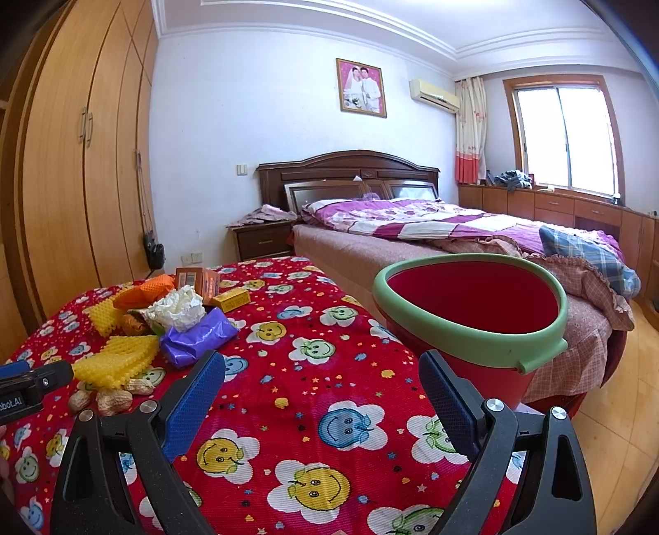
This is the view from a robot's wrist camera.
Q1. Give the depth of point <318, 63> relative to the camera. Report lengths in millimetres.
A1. 1822 mm

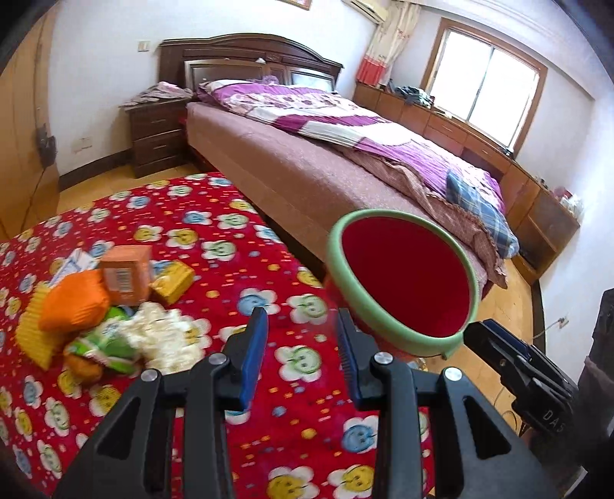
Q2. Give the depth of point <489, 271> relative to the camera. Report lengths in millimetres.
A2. 549 mm

